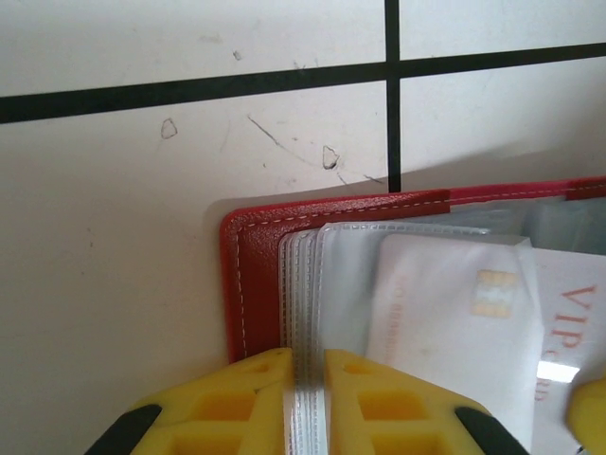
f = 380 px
How far left or right of the fingertips is the white chip credit card at (455, 322)? Report lengths in cm.
Probably 3.6 centimetres to the right.
Where along the depth axis is the white chip credit card at (455, 322), counting from the camera? Report lengths in cm.
It's 8.9 centimetres away.
